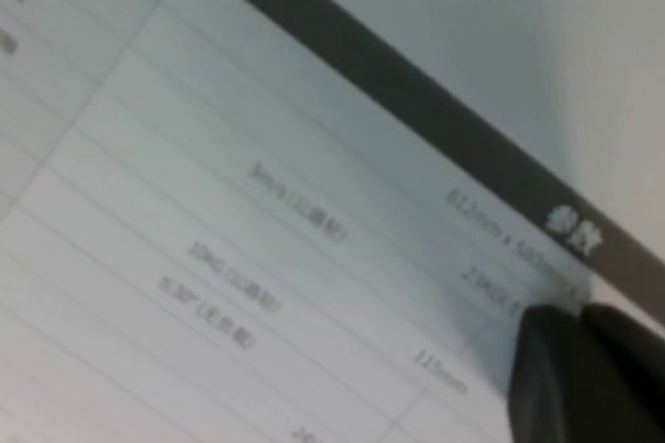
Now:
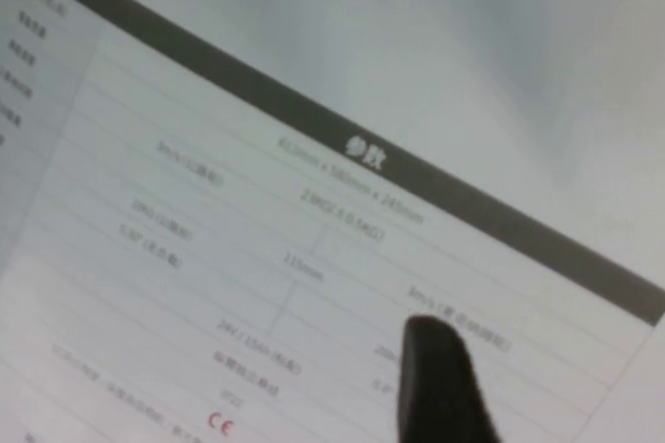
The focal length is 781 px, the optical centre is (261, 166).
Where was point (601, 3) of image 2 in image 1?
out of view
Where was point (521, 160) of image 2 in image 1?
out of view
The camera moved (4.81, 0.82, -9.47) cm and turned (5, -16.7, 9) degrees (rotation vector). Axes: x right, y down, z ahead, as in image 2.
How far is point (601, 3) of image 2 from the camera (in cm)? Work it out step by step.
Match in image 1: out of view, so can't triangulate
Depth by eye ≈ 16.8 cm
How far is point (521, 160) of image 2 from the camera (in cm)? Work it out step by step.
Match in image 1: out of view, so can't triangulate
Depth by eye ≈ 17.4 cm
